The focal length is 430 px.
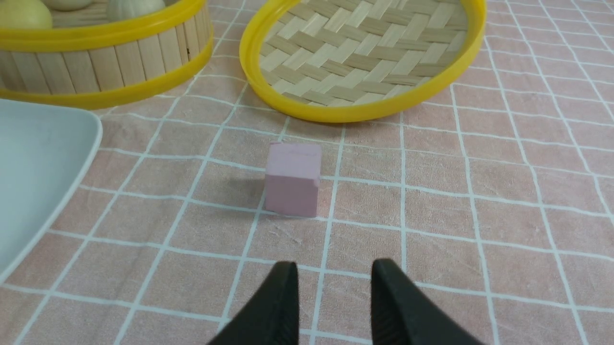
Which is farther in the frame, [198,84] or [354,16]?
[354,16]

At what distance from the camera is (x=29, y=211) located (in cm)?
27.3

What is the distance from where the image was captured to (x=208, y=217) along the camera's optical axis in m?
0.283

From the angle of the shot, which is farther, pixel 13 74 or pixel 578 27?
pixel 578 27

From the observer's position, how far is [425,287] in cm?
25.1

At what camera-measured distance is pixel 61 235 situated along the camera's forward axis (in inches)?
10.52

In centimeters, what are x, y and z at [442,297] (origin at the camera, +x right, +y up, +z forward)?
(7.2, -6.6, 24.7)

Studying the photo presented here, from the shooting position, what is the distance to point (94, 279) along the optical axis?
0.246 metres

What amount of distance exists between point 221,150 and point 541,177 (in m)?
0.241

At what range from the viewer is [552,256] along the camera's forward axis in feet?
0.894

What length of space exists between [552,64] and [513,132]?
0.488ft

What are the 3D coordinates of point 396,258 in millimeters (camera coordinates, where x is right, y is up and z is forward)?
(49, -48, 265)

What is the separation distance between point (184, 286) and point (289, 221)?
0.076 meters

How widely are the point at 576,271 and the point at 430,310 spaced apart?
0.736 feet

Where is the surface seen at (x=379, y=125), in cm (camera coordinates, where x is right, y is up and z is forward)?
(5.3, 4.6, 36.4)

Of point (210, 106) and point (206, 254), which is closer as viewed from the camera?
point (206, 254)

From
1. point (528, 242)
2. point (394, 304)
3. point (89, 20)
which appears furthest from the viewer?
point (89, 20)

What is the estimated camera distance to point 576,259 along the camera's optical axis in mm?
272

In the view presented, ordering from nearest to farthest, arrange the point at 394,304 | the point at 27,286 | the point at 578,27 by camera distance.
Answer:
the point at 394,304
the point at 27,286
the point at 578,27

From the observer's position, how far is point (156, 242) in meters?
0.265

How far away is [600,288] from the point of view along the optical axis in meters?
0.256

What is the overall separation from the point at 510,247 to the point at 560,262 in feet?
0.096

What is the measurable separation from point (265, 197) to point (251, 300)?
0.679 ft
